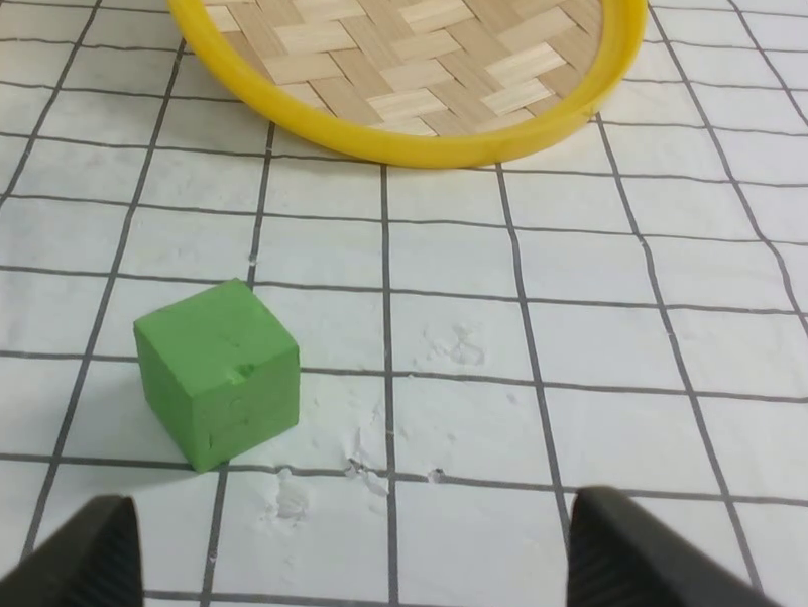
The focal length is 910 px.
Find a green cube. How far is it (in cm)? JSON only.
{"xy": [218, 373], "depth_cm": 24.2}
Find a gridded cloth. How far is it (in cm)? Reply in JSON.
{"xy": [660, 295], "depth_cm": 32.5}
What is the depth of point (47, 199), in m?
0.352
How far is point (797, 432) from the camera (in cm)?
28.0
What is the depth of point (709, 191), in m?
0.372
